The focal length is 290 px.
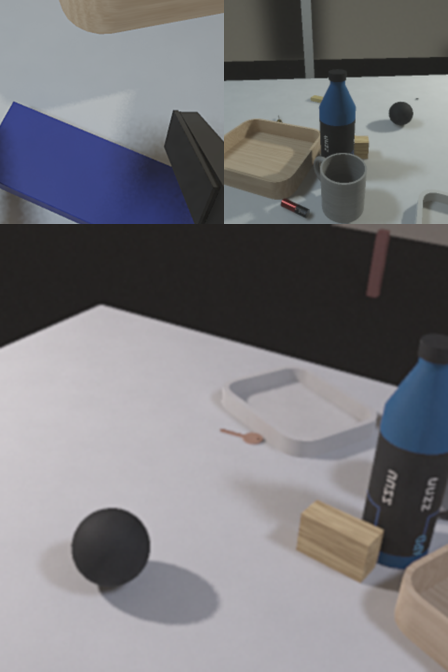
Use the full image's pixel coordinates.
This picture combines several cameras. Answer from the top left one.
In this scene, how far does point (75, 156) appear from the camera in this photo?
153 mm

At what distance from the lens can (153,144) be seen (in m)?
0.19

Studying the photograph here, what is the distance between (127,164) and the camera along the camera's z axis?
0.519 feet

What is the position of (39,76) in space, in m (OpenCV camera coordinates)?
(-0.051, -0.024, 0.194)

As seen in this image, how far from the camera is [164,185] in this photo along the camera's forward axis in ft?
0.52

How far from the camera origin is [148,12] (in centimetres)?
21.6

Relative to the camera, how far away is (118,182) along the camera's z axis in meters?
0.15

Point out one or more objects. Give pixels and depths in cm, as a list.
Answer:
- block (90, 182): 14.9 cm

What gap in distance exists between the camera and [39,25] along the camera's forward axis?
0.694 ft

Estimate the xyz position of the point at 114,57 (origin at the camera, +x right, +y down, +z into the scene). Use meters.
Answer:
(0.001, -0.041, 0.214)

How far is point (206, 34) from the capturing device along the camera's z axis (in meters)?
0.24
